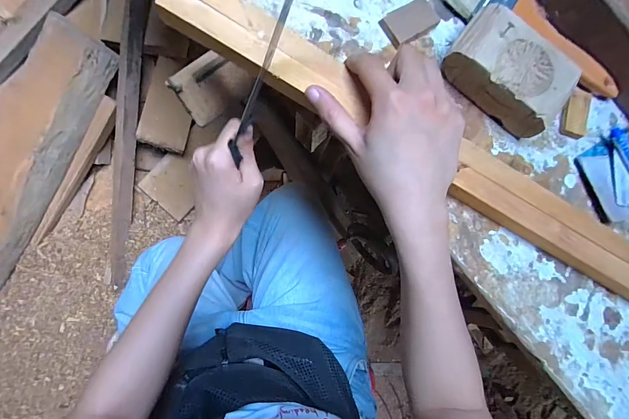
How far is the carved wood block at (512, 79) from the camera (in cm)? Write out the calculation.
Edges: (461, 31), (560, 113)
Real span ≈ 10.9 cm
Span in pixels = √((560 - 461)² + (113 - 31)²) = 129 px
Focal length ≈ 340 px
Distance = focal length × real span / span in pixels = 340 × 10.9 / 129 = 28.7 cm
